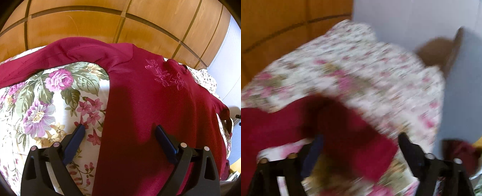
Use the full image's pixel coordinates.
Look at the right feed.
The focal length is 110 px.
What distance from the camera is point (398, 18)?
1.764ft

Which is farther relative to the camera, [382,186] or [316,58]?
[316,58]

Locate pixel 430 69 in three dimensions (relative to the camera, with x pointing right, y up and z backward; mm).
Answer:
(345, 150, -461)

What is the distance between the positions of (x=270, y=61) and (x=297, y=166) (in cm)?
60.9

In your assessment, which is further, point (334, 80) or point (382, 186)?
point (334, 80)

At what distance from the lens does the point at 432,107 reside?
32.3 centimetres

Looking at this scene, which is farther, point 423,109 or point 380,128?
point 423,109

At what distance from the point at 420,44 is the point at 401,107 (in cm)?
51.8

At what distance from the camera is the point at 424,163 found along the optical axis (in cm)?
5.9

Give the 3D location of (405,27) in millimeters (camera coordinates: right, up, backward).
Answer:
(276, 451, -551)

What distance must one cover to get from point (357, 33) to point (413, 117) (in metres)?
0.56

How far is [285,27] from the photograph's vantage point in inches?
14.99

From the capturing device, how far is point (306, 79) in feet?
1.15

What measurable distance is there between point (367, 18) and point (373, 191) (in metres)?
0.90

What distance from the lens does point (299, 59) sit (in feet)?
1.41

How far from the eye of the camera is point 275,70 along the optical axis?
364mm

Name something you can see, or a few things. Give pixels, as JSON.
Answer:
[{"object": "pale wall", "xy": [414, 12]}]

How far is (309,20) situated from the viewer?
1.567 feet
